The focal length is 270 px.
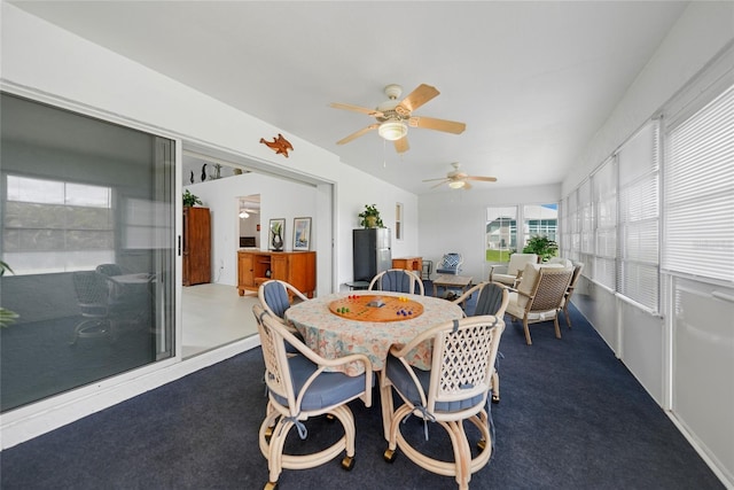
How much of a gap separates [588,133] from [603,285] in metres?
1.98

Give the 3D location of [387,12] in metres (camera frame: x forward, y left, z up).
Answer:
(1.61, -0.12, 1.41)

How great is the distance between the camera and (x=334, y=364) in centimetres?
131

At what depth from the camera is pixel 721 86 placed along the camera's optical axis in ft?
4.77

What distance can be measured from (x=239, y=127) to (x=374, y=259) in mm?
2999

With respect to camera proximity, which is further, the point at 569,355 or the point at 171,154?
the point at 569,355

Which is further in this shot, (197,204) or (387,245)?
(197,204)

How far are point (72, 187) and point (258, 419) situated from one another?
2.09m

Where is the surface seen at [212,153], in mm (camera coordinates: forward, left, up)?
(2744, 1593, 948)

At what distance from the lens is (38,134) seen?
68.8 inches

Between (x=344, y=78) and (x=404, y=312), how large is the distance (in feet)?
6.54

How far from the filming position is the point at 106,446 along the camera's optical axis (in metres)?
1.62

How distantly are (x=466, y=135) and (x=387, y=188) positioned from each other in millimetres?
3043

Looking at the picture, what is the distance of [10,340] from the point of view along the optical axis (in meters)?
1.66

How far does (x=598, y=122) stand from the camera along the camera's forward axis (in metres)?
3.18

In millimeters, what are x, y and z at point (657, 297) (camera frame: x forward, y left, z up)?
(2029, -2220, -403)

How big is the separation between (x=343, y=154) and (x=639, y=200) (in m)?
3.62

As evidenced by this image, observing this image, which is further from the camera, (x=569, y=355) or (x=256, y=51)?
(x=569, y=355)

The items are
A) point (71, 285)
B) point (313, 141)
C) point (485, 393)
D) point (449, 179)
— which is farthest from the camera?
point (449, 179)

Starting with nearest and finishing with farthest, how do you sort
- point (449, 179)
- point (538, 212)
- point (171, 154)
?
point (171, 154)
point (449, 179)
point (538, 212)

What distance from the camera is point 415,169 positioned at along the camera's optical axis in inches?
207

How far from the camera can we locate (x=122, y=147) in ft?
6.88

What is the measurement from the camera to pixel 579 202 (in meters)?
4.73
